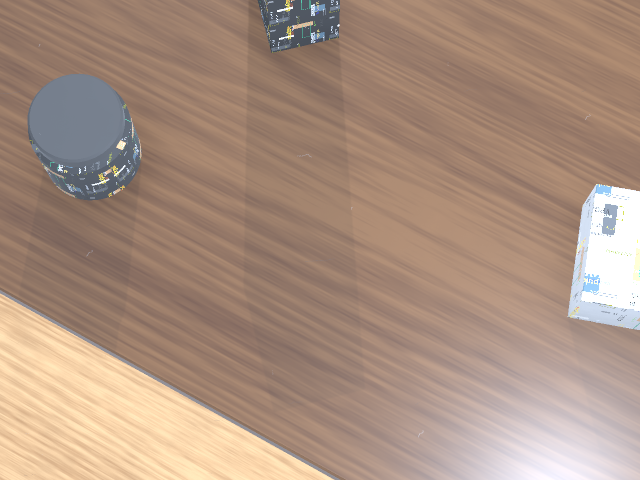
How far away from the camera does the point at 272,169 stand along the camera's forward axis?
3.707 ft

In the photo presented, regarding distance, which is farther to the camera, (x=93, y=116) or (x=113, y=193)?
(x=113, y=193)

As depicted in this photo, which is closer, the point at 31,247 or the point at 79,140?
the point at 79,140

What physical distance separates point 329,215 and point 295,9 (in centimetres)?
18.3

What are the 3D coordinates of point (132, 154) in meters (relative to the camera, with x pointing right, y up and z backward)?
(-0.162, 0.074, -1.089)

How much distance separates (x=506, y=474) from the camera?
1.052 meters

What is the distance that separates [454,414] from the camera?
3.500 feet

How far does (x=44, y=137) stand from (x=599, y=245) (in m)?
0.468

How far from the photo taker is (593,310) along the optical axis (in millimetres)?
1055

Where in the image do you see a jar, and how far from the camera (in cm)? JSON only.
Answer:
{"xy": [84, 136], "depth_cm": 103.7}

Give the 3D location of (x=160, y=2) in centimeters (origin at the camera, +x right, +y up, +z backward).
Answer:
(-14.9, 22.2, -117.8)

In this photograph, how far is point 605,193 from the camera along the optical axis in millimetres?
1059

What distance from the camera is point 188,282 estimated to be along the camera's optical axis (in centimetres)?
110.0

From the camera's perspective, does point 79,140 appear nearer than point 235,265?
Yes

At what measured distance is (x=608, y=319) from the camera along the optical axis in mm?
1073

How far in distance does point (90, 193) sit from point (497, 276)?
1.191 ft

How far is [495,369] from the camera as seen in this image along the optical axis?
42.43 inches

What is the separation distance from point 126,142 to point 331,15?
0.218 m
